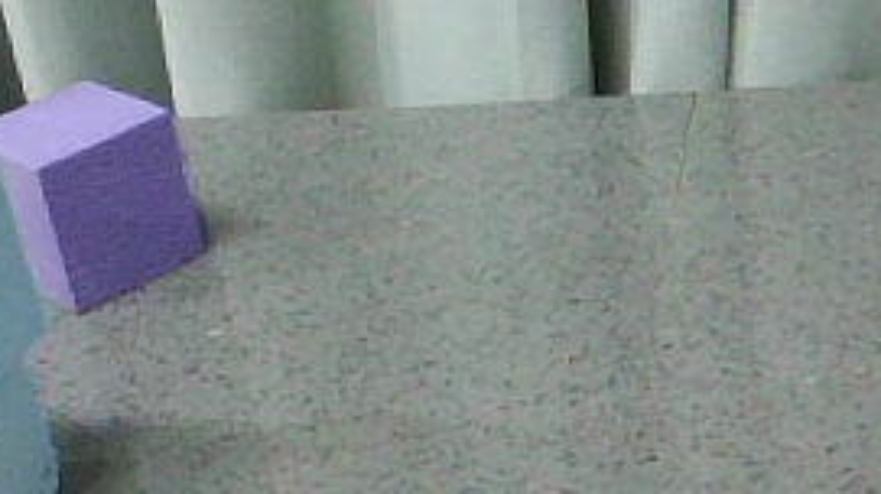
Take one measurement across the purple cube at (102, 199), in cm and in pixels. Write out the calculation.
Actual size ≈ 7.9 cm
Endpoints: (55, 94), (140, 284)
Size in pixels = √((140 - 55)² + (284 - 94)²) = 208 px
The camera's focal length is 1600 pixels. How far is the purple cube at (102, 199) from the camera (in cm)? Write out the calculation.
Distance = focal length · actual size / size in pixels = 1600 · 7.9 / 208 = 60.8 cm
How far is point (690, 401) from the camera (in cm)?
49.1
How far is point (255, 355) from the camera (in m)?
0.56
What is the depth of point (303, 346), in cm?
55.6
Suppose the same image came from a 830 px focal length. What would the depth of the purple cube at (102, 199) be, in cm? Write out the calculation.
Distance = focal length · actual size / size in pixels = 830 · 7.9 / 208 = 31.5 cm
